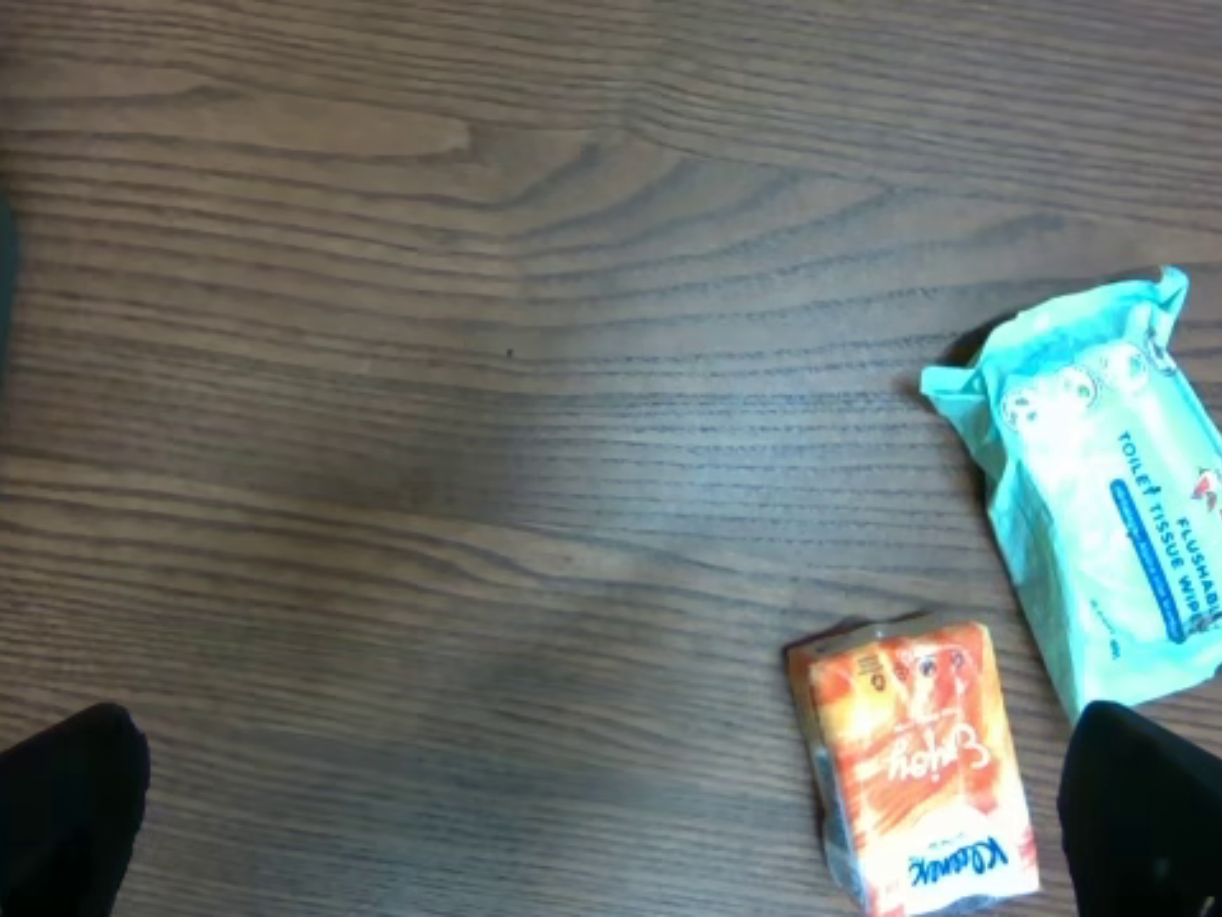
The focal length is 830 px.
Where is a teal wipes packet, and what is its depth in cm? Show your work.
Location: (1144, 546)
Edge pixels: (1042, 304), (1195, 681)
Span in pixels = sqrt((1195 - 1042)**2 + (681 - 304)**2) = 407 px
True span ~ 11.5 cm
Depth = focal length * true span / span in pixels = 830 * 11.5 / 407 = 23.5 cm
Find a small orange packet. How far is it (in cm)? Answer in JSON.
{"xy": [894, 683], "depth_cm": 22.3}
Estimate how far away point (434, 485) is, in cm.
25.2
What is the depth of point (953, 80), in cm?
25.7
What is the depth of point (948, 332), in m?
0.255
